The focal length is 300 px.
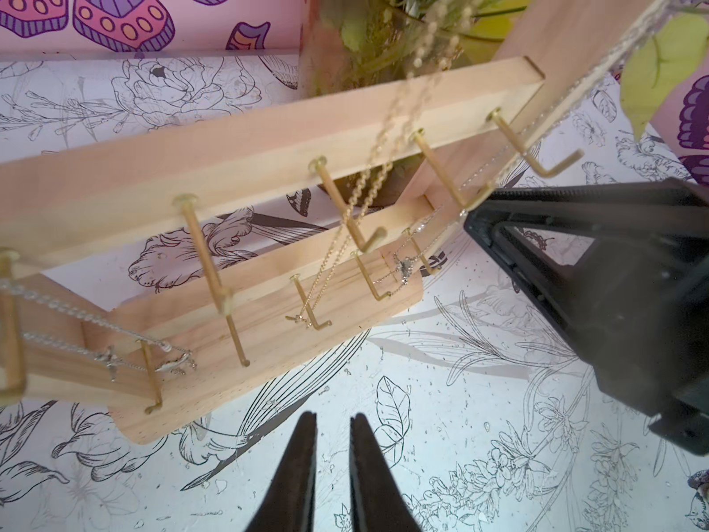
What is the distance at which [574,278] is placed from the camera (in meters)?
0.15

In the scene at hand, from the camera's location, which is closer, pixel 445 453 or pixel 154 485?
pixel 154 485

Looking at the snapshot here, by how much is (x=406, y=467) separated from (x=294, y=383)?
169 mm

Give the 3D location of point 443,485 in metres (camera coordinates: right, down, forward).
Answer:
(0.066, 0.154, 0.230)

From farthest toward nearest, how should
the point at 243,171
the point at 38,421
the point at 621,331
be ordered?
the point at 38,421 → the point at 621,331 → the point at 243,171

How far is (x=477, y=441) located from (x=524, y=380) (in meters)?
0.07

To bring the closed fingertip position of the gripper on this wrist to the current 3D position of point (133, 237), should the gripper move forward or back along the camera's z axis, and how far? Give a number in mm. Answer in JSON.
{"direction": "back", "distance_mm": 20}

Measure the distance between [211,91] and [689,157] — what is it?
0.71 m

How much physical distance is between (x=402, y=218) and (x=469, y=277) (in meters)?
0.15

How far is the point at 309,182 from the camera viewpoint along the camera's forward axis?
0.310 feet

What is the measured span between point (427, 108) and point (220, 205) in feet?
0.24

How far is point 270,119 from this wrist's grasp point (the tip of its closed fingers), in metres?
0.09

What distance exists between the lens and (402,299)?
10.38 inches

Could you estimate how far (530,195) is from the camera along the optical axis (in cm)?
14.6

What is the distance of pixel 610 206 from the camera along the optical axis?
0.13m

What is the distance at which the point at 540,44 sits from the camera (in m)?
0.12

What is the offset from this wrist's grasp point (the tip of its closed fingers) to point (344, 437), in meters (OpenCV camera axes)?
(-0.002, 0.070, 0.127)

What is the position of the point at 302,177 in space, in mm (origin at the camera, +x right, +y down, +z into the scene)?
(-17, -26, 91)

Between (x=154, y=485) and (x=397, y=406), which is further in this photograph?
(x=397, y=406)

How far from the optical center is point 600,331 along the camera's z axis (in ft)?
0.43

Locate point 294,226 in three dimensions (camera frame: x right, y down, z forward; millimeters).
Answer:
(-58, -34, 274)

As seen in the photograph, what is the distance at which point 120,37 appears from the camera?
0.989 ft

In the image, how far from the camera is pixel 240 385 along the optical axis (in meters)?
0.20

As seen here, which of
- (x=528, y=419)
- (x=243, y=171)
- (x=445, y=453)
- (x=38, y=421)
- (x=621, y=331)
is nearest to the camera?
(x=243, y=171)

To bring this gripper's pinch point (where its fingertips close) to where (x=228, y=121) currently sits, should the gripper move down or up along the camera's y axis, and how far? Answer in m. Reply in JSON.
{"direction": "up", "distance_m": 0.084}

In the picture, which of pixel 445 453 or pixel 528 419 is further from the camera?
pixel 528 419

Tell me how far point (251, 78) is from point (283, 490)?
1.210 ft
